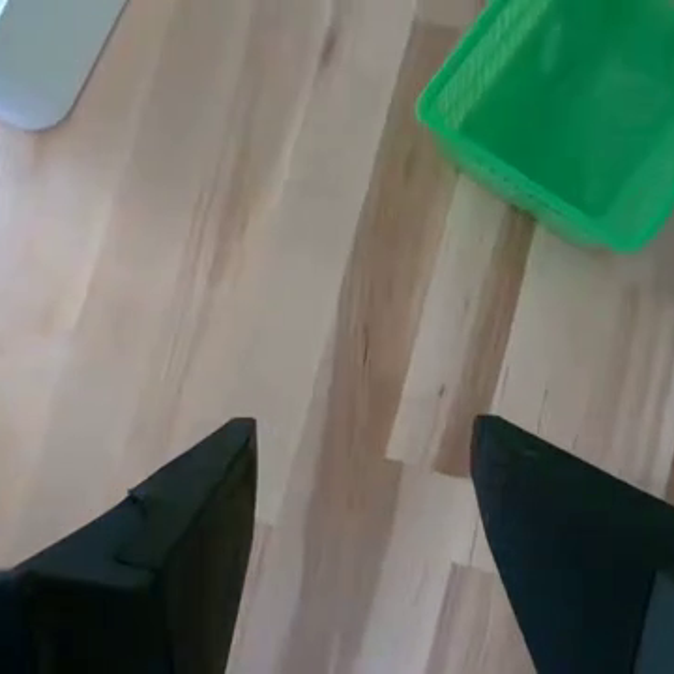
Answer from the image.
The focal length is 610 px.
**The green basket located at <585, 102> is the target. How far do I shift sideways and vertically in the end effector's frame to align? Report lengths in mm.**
To center the green basket located at <585, 102> on the tool axis, the gripper moves 127 millimeters right and 66 millimeters up.

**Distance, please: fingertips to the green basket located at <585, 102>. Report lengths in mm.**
Measured at the fingertips, my distance to the green basket located at <585, 102> is 278 millimeters.

